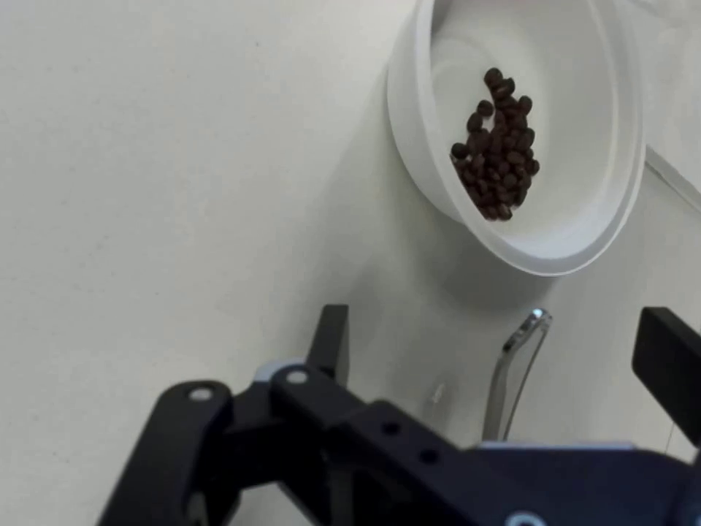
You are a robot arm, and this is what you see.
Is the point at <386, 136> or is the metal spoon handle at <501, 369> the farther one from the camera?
The metal spoon handle at <501, 369>
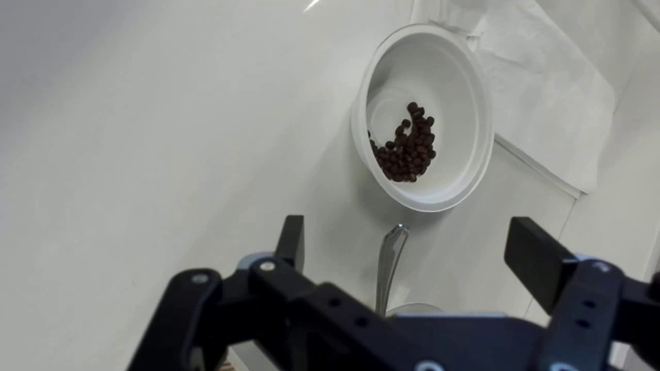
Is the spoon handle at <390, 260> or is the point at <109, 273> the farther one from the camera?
The spoon handle at <390, 260>
